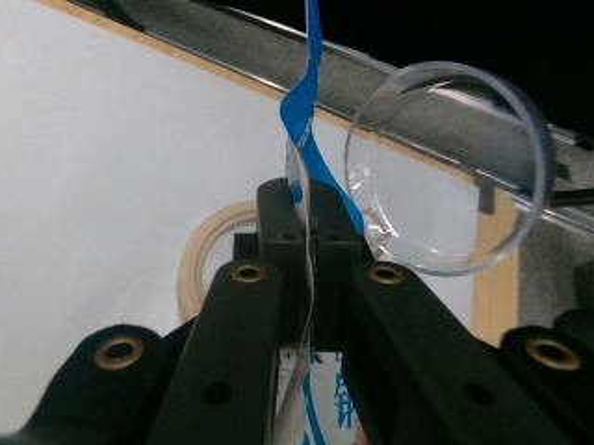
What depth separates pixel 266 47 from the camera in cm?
138.9

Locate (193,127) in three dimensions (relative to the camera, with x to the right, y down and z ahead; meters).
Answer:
(-0.084, -0.078, 0.322)

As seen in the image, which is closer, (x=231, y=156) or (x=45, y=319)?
(x=45, y=319)

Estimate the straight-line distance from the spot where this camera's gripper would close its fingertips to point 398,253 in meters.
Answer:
0.07

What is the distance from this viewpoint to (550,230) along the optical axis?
1312 millimetres

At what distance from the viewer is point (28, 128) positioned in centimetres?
28.0

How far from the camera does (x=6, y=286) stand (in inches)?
8.93

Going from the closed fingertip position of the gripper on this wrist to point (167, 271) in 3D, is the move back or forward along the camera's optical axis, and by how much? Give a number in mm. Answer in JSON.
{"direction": "forward", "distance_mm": 147}

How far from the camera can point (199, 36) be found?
52.57 inches

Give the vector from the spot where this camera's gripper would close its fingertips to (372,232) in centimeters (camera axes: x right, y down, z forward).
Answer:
(3.2, 0.2, 7.1)

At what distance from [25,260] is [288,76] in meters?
1.22

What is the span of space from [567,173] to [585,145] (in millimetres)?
194

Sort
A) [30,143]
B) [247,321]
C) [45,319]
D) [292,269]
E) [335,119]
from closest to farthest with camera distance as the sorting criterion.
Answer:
[247,321], [292,269], [45,319], [30,143], [335,119]

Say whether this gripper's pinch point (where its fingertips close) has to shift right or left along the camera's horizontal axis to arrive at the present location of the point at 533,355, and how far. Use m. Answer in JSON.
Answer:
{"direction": "right", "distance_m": 0.035}

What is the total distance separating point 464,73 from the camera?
136 millimetres

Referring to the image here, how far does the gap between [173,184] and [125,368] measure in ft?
0.82

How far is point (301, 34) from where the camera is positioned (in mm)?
1402

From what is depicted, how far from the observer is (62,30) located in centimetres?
33.3

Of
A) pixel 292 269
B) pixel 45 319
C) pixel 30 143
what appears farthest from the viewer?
pixel 30 143

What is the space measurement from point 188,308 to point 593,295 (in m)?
1.38

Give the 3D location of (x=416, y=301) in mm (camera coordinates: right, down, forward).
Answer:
(21, 14, 72)

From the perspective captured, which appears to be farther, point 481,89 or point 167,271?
point 167,271

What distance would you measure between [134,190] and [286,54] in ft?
4.10

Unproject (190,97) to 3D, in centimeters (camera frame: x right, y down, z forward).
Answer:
(-9.1, -10.6, 33.5)

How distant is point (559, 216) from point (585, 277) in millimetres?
203

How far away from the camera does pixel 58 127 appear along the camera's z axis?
0.943 feet
